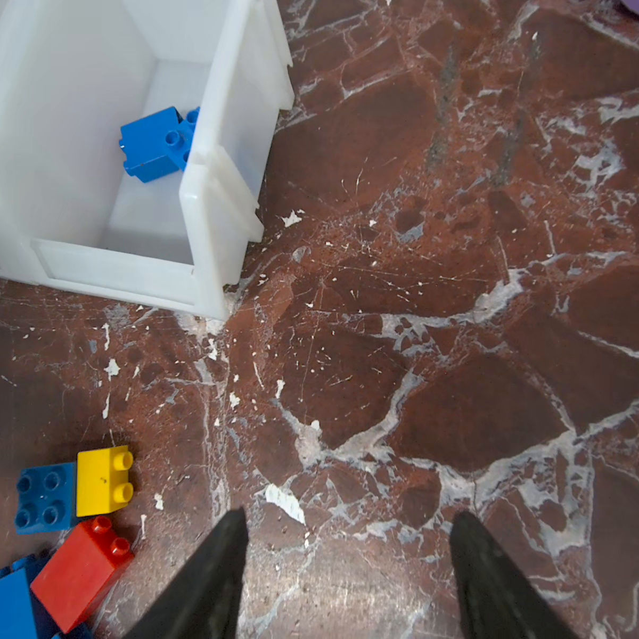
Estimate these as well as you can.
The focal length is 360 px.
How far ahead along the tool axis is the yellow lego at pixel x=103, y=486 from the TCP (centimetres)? 7.5 cm
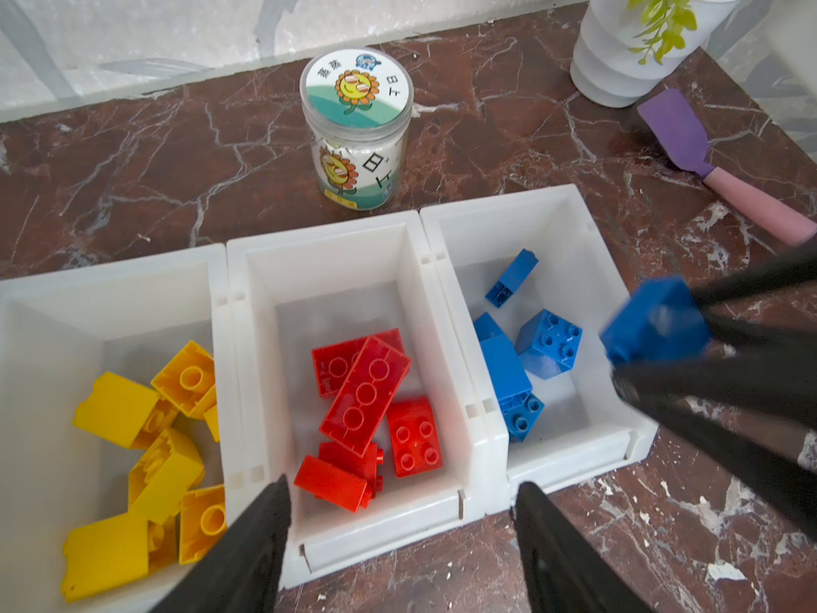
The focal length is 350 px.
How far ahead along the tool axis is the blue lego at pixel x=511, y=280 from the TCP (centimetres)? 18.7 cm
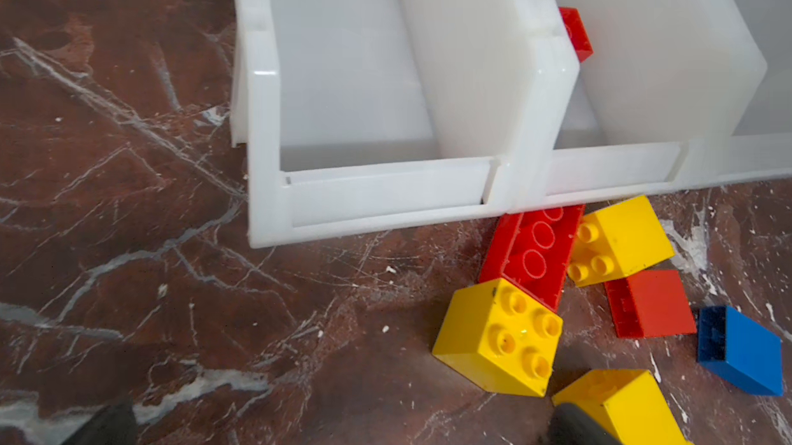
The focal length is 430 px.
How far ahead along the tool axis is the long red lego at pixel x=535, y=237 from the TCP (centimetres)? 11.3 cm
